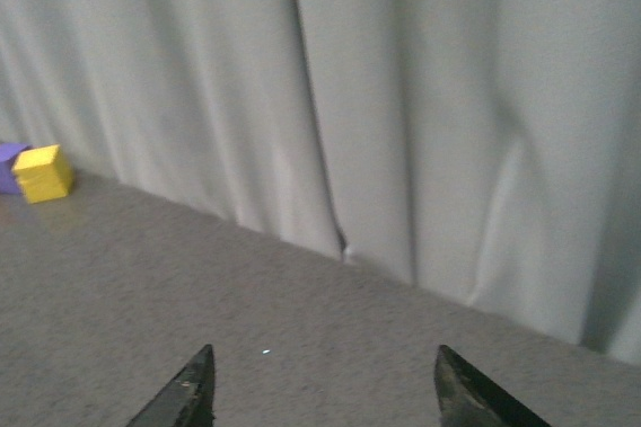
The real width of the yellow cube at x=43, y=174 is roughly 7.6 centimeters.
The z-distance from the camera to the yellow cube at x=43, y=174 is 65.4 centimeters.
